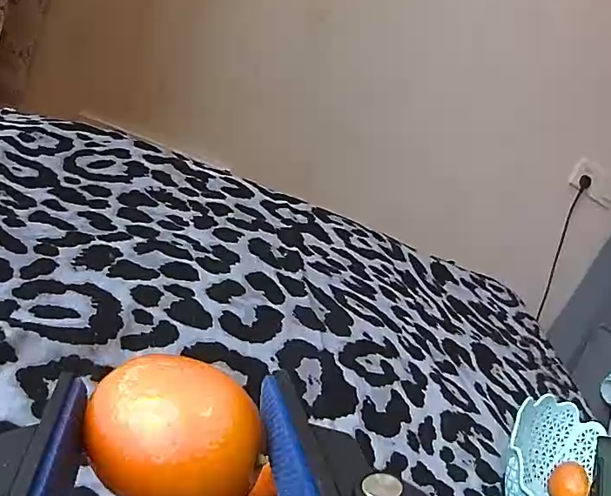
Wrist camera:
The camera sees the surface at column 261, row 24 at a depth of 1.20 m.
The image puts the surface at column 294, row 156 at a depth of 1.34 m.
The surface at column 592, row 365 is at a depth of 1.39 m.
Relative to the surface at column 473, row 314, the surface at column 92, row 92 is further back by 0.60 m.
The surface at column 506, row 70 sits 1.27 m from the camera.
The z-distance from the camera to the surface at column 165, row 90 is 1.25 m.
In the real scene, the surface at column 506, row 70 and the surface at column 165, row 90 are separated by 0.88 m, point to point.
